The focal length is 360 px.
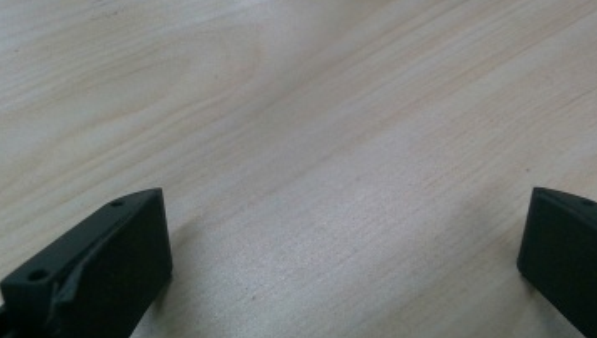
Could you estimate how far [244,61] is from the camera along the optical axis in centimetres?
13.0

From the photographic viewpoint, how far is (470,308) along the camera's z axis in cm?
9.0

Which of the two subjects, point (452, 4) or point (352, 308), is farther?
point (452, 4)

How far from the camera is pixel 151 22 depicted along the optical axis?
141mm

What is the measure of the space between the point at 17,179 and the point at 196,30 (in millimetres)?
77

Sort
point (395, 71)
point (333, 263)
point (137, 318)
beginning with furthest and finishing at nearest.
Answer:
point (395, 71) → point (333, 263) → point (137, 318)

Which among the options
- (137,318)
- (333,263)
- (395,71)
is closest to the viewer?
(137,318)

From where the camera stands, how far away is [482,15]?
13.9cm

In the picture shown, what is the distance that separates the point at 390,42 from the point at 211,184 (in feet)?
0.271

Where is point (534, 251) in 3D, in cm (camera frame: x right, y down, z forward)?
(5.3, 1.9, 8.0)

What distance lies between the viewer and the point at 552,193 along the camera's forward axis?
0.076 metres

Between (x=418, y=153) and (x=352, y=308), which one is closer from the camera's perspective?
(x=352, y=308)

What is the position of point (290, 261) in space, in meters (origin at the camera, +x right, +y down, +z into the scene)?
(-0.002, 0.025, 0.097)

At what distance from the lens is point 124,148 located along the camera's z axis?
0.377ft

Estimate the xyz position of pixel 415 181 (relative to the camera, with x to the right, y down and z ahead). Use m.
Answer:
(0.035, 0.004, 0.107)

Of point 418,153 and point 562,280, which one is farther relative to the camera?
point 418,153

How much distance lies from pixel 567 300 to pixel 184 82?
12.3cm

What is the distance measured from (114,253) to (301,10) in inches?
4.49

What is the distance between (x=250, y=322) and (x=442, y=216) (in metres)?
0.060

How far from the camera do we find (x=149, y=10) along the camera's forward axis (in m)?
0.144

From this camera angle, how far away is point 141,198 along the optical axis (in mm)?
78

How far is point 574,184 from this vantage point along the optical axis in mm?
105
